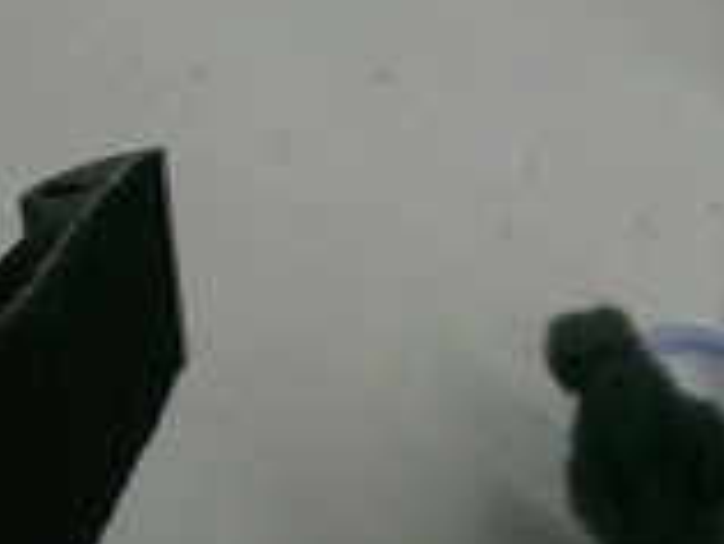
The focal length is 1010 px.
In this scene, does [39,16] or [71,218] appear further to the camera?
[39,16]

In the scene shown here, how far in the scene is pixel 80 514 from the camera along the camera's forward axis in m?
0.085

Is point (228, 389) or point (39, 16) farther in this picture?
point (39, 16)

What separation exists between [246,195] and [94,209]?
139 mm

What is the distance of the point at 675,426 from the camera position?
14.9cm

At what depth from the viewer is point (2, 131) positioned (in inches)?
9.26

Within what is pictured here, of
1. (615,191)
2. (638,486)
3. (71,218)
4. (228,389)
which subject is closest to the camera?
(71,218)

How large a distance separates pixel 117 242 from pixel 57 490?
2.1 cm

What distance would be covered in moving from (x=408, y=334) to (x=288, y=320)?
2.4 cm

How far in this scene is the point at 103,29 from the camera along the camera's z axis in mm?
252

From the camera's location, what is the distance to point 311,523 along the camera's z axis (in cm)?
18.5

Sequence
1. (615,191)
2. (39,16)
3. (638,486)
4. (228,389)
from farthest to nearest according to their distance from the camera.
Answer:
1. (39,16)
2. (615,191)
3. (228,389)
4. (638,486)

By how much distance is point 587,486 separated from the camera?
153mm

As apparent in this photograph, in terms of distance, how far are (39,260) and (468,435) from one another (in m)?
0.125

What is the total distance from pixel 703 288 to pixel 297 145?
0.096m

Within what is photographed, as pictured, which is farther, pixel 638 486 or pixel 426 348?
pixel 426 348

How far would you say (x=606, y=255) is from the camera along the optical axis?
213 mm

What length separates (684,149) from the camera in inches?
8.98

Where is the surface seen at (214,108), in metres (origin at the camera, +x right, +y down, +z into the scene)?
(-0.034, -0.039, 0.238)

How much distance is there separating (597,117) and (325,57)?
0.068m

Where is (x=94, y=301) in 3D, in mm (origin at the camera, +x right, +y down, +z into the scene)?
(-22, 2, 86)

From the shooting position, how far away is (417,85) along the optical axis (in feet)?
0.789

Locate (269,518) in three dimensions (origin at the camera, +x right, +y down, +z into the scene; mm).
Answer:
(-16, 43, 186)
